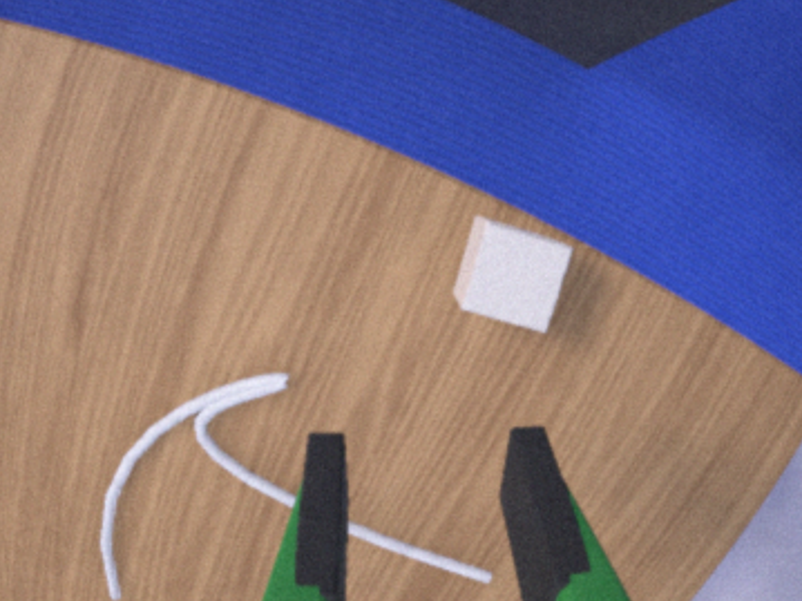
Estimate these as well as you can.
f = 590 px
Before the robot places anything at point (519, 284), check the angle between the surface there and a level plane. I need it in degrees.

0°

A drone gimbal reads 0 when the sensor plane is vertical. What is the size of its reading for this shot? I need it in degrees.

78°

